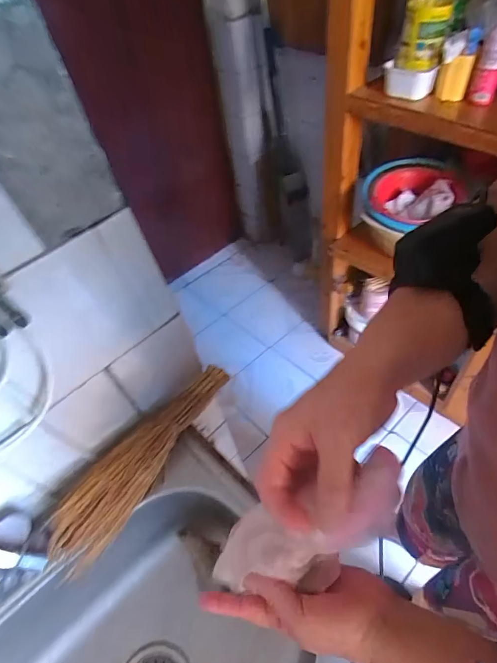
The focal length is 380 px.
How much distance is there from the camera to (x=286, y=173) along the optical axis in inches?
62.45

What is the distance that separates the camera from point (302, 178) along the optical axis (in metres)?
1.628

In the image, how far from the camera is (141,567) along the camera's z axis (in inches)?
22.02

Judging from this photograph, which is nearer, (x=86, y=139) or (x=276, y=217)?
(x=86, y=139)

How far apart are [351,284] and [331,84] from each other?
1.855 feet

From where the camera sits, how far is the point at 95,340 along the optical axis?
44.1 centimetres

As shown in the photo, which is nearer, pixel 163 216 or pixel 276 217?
pixel 276 217

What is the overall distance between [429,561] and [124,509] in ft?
2.493

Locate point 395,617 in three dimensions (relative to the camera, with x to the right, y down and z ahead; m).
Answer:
(0.110, 0.215, 0.249)

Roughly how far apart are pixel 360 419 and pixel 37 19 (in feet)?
1.131

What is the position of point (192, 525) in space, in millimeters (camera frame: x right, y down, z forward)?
(-87, 314, 576)

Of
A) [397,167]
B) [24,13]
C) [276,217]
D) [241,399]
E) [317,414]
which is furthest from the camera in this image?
[276,217]

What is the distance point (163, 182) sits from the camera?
5.852 feet

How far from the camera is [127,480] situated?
48.8cm

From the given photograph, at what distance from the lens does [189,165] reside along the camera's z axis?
1704mm

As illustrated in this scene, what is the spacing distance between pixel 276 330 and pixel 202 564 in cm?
113.7

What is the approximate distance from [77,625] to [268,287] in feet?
4.667

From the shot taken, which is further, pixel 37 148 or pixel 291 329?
pixel 291 329

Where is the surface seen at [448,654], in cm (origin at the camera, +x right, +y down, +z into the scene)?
(13.6, 22.1, 22.1)

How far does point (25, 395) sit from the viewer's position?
0.411m

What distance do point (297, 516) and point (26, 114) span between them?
34.9 cm

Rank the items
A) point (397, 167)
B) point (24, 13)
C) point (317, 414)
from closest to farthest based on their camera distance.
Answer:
1. point (317, 414)
2. point (24, 13)
3. point (397, 167)

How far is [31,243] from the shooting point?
0.354 meters
